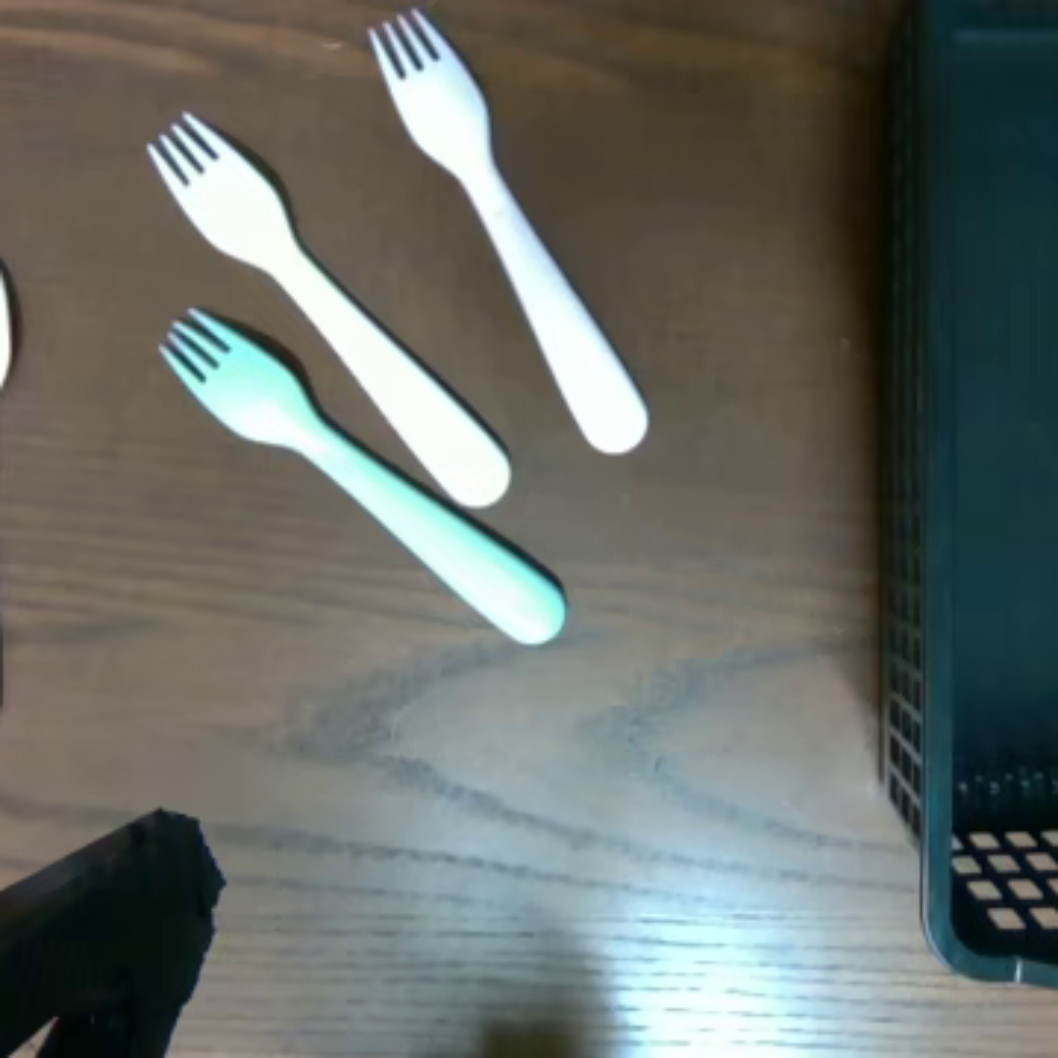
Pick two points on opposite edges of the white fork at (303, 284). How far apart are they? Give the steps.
True span ≈ 15.9 cm
Edges: (168, 131), (492, 500)
Span in the image = √((492 − 168)² + (500 − 131)²) = 491 px
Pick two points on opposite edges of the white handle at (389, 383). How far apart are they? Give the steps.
True span ≈ 10.4 cm
Edges: (275, 269), (501, 496)
Span in the image = √((501 − 275)² + (496 − 269)²) = 320 px
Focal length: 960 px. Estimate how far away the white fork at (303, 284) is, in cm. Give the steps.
Depth = focal length × true span / span in the image = 960 × 15.9 / 491 = 31.1 cm
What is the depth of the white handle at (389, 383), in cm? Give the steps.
Depth = focal length × true span / span in the image = 960 × 10.4 / 320 = 31.2 cm
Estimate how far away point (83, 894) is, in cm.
7.7
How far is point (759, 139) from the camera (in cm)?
31.5
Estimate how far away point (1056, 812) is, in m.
0.325
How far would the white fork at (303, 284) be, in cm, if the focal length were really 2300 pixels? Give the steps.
Depth = focal length × true span / span in the image = 2300 × 15.9 / 491 = 74.5 cm
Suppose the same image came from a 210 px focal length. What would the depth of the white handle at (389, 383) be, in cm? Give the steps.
Depth = focal length × true span / span in the image = 210 × 10.4 / 320 = 6.8 cm
